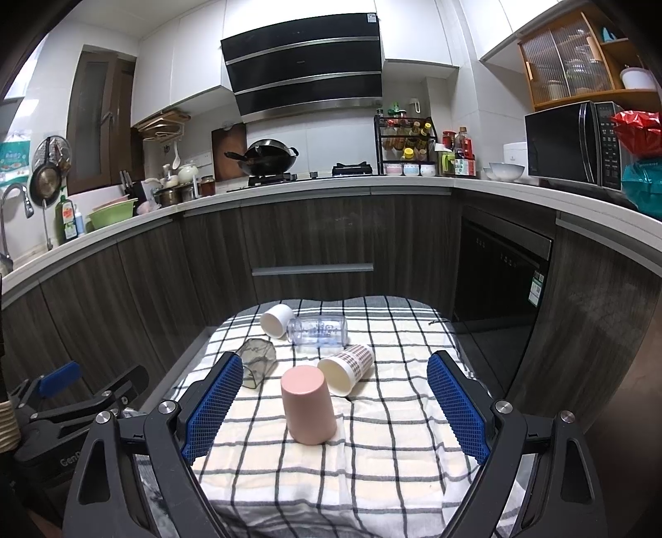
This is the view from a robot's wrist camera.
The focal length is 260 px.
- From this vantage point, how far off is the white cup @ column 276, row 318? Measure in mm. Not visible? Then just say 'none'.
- 560 mm.
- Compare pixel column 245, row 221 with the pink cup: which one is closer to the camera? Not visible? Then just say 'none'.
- The pink cup.
